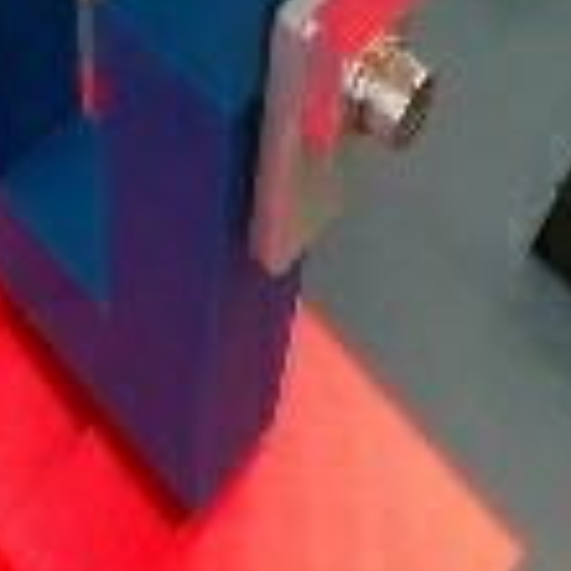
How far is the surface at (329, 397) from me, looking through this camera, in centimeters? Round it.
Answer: Depth: 23 cm.
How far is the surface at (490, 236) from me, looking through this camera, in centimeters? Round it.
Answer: Depth: 34 cm.
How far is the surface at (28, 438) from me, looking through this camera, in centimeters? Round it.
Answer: Depth: 21 cm.
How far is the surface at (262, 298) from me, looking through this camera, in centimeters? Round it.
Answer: Depth: 16 cm.
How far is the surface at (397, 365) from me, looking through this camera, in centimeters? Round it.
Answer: Depth: 30 cm.
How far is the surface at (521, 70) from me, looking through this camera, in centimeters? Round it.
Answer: Depth: 38 cm.
